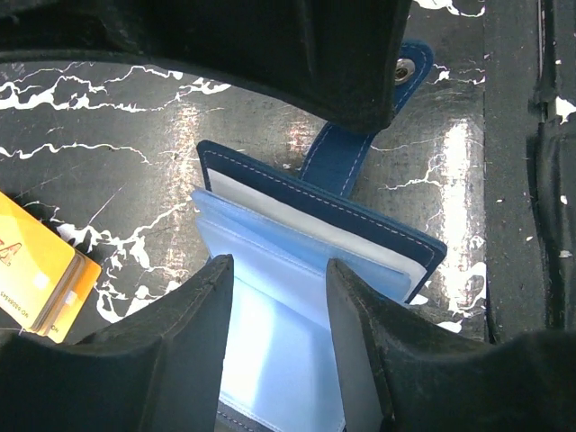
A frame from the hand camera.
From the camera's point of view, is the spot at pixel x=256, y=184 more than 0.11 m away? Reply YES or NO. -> YES.
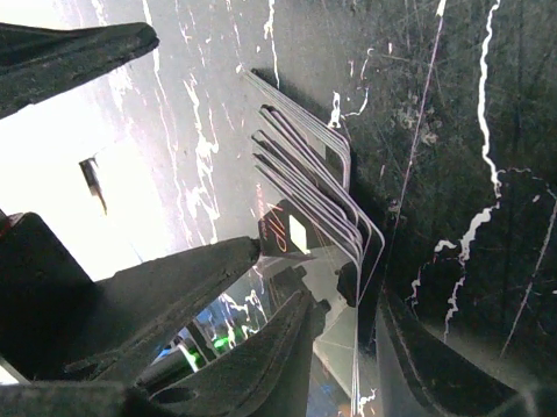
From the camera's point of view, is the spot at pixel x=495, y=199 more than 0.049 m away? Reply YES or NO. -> YES.
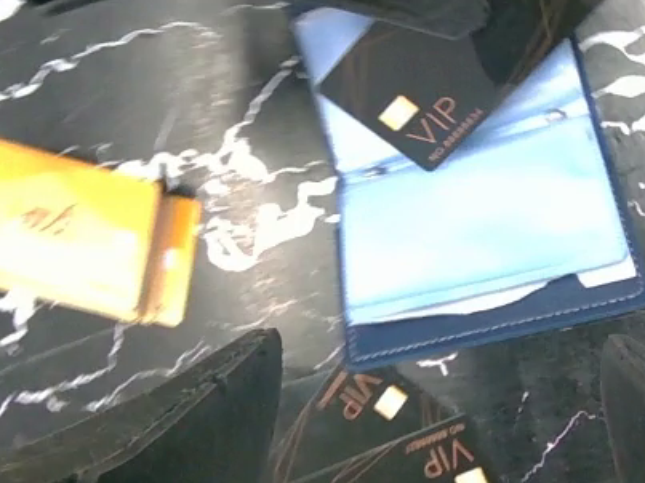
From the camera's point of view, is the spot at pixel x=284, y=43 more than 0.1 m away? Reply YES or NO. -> YES.
